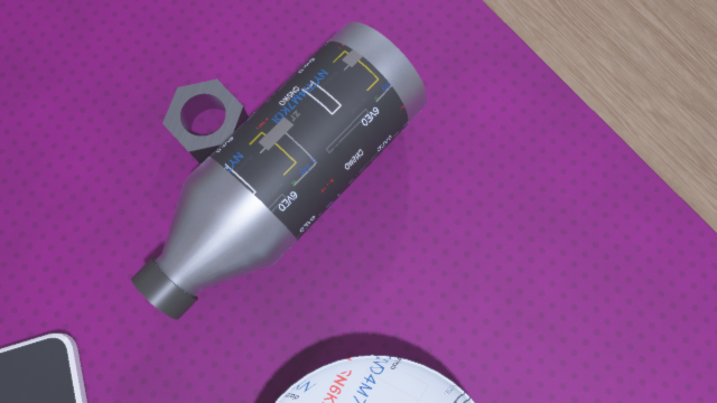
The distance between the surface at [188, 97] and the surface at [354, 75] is 4 inches.
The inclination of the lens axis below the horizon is 76°.
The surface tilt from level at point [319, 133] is 19°.
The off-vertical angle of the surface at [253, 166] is 87°.
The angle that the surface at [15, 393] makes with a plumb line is 90°.
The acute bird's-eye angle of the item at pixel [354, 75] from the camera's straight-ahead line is 42°.
